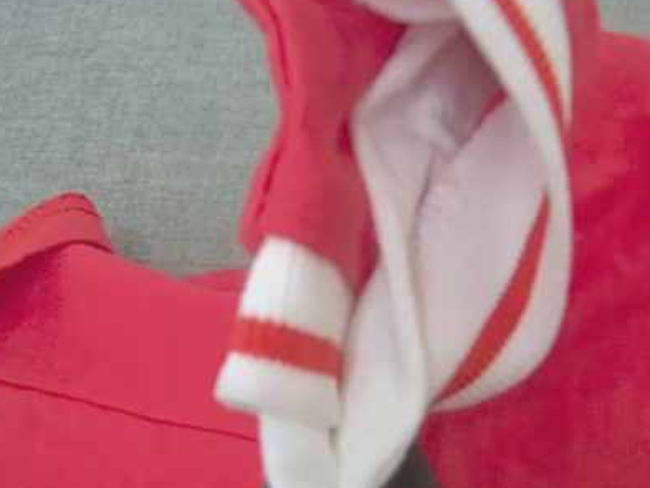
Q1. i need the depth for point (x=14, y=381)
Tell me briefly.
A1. 18.7 cm from the camera.

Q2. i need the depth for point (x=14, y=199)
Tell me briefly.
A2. 24.5 cm from the camera.

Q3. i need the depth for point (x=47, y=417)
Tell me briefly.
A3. 18.2 cm from the camera.

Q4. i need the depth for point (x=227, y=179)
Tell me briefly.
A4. 23.1 cm from the camera.

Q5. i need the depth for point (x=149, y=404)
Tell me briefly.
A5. 17.8 cm from the camera.

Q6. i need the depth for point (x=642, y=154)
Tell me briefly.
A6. 18.4 cm from the camera.

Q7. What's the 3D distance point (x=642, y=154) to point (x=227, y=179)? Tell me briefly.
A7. Around 10.7 cm, point to point.

